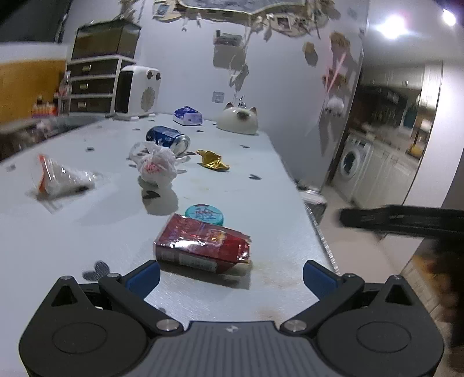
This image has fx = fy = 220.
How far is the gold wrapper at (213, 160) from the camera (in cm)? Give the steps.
Actual size: about 6.3 cm
Endpoints: (201, 156), (229, 167)
Size in pixels = sqrt((229 - 201)^2 + (167 - 156)^2) = 30 px
Depth = focal length * actual size / size in pixels = 220 * 6.3 / 30 = 46.2 cm
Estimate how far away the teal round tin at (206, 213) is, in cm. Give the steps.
Actual size: about 4.7 cm
Endpoints: (186, 209), (224, 217)
Size in pixels = sqrt((224 - 186)^2 + (217 - 209)^2) = 39 px
Depth = focal length * actual size / size in pixels = 220 * 4.7 / 39 = 26.5 cm
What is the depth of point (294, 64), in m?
0.845
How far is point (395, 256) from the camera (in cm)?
152.2
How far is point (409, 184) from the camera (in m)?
1.485
